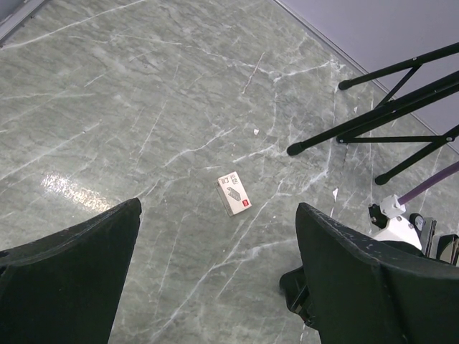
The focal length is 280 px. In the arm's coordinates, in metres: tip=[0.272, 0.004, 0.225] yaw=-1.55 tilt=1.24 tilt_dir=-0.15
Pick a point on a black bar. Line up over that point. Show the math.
Black bar: at (417, 62)
Where the gripper would land: (144, 238)
Error right in the picture ≈ 0.292 m
Error up in the picture ≈ 0.227 m
Picture right, in the arm's axes = (cos(yaw), sin(yaw)) = (cos(-1.55), sin(-1.55)) = (0.021, -1.000)
Picture up, in the arm's axes = (-sin(yaw), cos(yaw)) = (1.000, 0.021)
Move = error right · picture right + error up · picture up = 0.292 · (0.021, -1.000) + 0.227 · (1.000, 0.021) = (0.233, -0.287) m
Target = tip + move = (0.272, 0.004) + (0.233, -0.287) = (0.505, -0.283) m
Length of the move = √(0.233² + (-0.287)²) = 0.370 m
Lined up already (within 0.02 m)? 0.370 ≥ 0.02, so no
